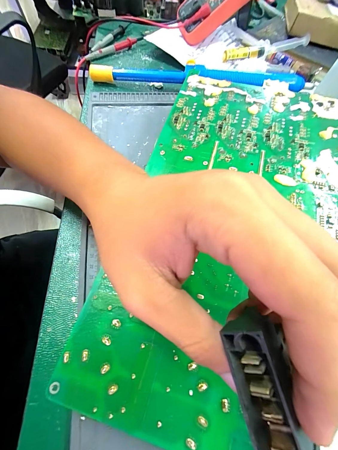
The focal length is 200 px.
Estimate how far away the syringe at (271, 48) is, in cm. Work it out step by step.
Edges: (222, 57), (309, 41)
Physical span ≈ 15.4 cm
Span in pixels = √((309 - 222)² + (57 - 41)²) = 88 px
Distance from the camera = focal length · physical span / span in pixels = 200 · 15.4 / 88 = 35.0 cm
